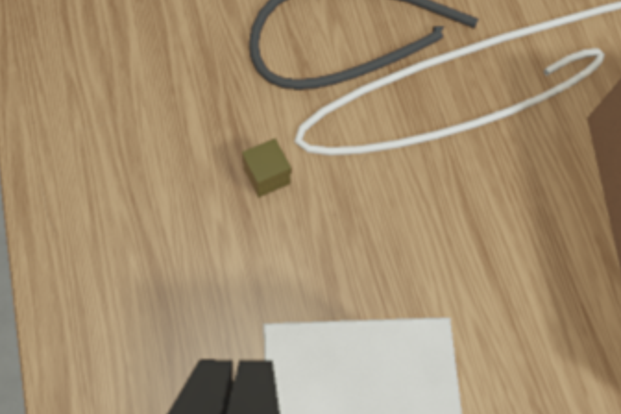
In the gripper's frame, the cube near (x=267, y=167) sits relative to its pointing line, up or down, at 5 cm up.
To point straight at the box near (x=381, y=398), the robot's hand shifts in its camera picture down.
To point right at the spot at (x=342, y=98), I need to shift 5 cm right and 9 cm up.
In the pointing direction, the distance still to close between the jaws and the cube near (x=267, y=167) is 21 cm.
